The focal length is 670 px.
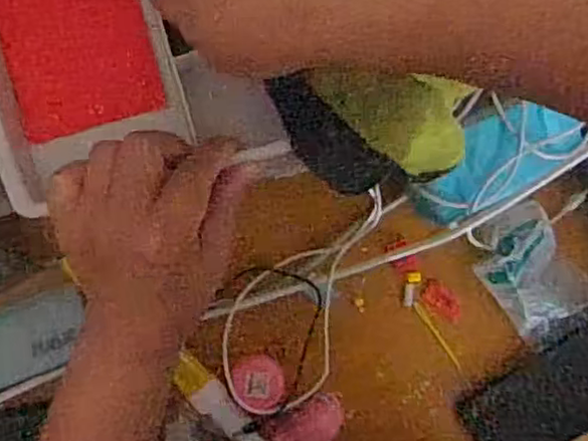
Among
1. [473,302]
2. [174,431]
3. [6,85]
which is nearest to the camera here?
[6,85]

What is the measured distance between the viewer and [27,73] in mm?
354

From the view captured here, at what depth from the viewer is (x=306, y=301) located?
57.6 centimetres

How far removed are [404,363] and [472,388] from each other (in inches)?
2.49

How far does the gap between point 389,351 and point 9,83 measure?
1.329ft

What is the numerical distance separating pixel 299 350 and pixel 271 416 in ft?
0.194

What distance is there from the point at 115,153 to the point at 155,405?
30.2 centimetres

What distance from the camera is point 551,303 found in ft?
1.975

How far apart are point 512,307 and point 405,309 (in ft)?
0.291

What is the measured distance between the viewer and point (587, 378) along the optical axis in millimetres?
618

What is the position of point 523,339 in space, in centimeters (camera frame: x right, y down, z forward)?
(19.9, 10.3, 60.6)

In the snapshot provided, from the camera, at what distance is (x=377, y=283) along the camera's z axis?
605 mm

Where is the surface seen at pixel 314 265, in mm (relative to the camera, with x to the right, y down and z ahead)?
(17, 39, 581)

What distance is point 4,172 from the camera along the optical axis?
325 millimetres

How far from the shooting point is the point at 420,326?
613mm

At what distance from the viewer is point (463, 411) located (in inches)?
24.28

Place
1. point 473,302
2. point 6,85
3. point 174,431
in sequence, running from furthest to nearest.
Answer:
point 473,302
point 174,431
point 6,85

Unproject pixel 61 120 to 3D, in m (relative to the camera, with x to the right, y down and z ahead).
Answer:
(-0.128, -0.055, 0.359)

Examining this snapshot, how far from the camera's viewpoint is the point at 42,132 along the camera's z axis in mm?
356

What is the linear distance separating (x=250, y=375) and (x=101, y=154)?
11.67 inches

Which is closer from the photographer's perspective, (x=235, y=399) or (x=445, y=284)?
(x=235, y=399)

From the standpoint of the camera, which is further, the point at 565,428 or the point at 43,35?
the point at 565,428
